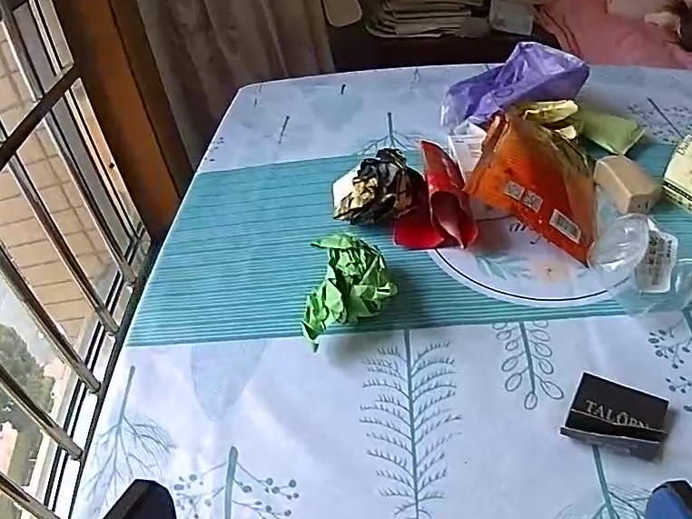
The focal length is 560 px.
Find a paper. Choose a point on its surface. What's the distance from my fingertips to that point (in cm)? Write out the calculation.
Where the fingertips would meet: pixel (402, 473), depth ≈ 13.1 cm
Paper: pixel (358, 284), depth ≈ 38.7 cm
Ahead = object depth − fingertip depth = 38.7 − 13.1 = 25.6 cm
Right of the fingertips ≈ -3.1 cm
Down from the fingertips ≈ -6.5 cm
Distance = √(ahead² + right² + down²) = √(25.6² + (-3.1)² + (-6.5)²) = 26.6 cm
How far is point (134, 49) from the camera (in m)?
0.764
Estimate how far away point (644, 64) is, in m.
0.961
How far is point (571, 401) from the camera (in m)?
0.349
